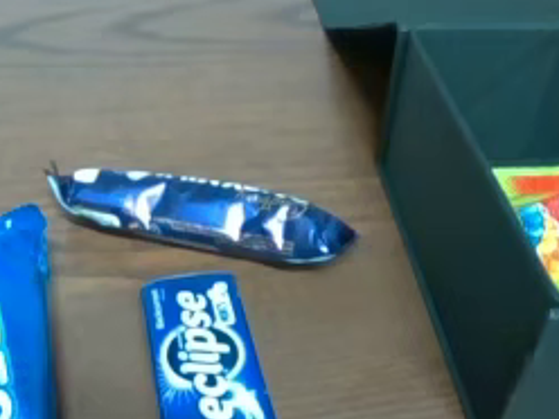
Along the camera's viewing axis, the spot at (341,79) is 18.5 inches out.
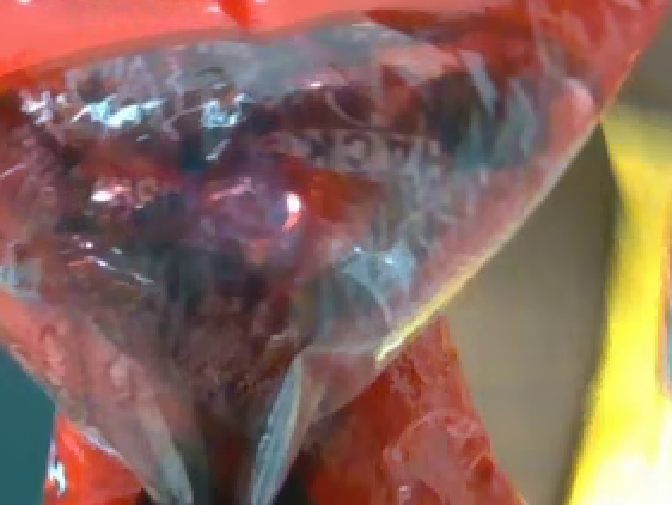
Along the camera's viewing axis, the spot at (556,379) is 11.6 inches out.
